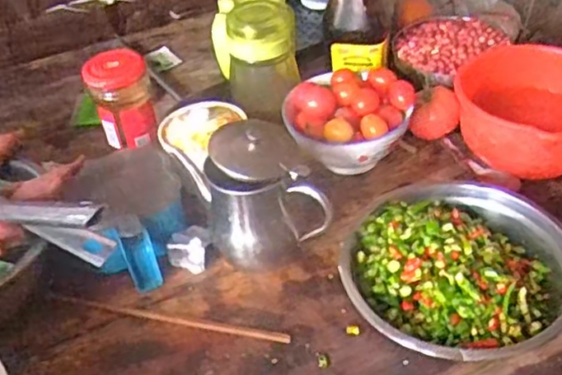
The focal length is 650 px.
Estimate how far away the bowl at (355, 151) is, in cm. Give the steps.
Edge pixels: (283, 100), (393, 145)
Real size ≈ 13.5 cm
Apparent size = √((393 - 283)² + (145 - 100)²) = 119 px
Distance from the camera = focal length · real size / apparent size = 650 · 13.5 / 119 = 73.7 cm
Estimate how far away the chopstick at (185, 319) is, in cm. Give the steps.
Edge pixels: (54, 298), (291, 339)
Real size ≈ 22.2 cm
Apparent size = √((291 - 54)² + (339 - 298)²) = 241 px
Distance from the camera = focal length · real size / apparent size = 650 · 22.2 / 241 = 59.9 cm
